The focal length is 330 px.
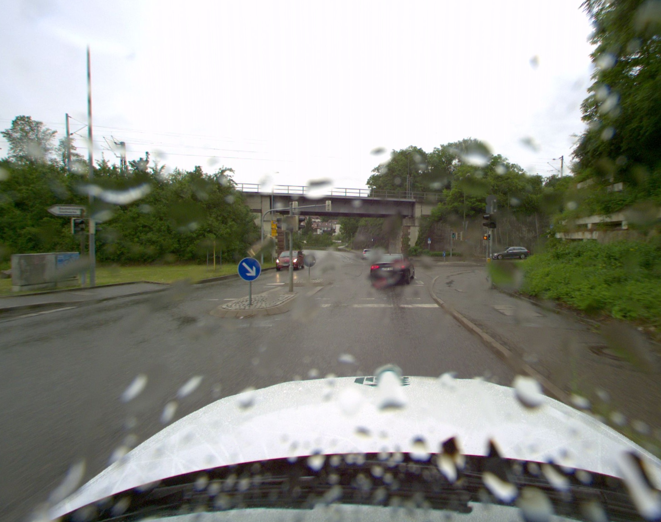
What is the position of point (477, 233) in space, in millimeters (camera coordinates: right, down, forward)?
(19449, -3491, 41328)

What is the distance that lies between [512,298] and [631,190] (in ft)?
16.5

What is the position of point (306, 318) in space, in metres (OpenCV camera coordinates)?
(-0.48, 1.30, 7.87)

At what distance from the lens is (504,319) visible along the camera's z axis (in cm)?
648

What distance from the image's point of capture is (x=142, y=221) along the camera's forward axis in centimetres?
3130

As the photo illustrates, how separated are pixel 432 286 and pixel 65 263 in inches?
582

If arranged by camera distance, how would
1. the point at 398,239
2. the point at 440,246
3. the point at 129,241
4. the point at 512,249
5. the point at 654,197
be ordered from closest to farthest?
the point at 654,197 < the point at 129,241 < the point at 512,249 < the point at 440,246 < the point at 398,239

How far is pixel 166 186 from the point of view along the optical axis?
39.1m

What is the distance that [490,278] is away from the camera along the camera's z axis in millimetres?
14230

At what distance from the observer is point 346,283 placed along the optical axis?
51.0 feet

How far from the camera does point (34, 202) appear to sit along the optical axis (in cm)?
3068

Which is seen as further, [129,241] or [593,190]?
[129,241]

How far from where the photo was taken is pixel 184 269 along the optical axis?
88.6ft

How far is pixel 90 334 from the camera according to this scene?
7.08 metres

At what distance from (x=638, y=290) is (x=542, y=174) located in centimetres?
4252

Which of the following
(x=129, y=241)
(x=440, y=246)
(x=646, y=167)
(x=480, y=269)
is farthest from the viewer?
(x=440, y=246)

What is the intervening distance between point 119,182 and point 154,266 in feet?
39.8

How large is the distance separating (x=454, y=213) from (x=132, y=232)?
3555cm

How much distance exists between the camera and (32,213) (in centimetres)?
3439

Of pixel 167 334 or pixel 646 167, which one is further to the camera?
pixel 646 167

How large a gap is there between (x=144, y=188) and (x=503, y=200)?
41.4 meters

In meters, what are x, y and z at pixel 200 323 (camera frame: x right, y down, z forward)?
(-2.97, 1.43, 8.42)

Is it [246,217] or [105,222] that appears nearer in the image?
[105,222]
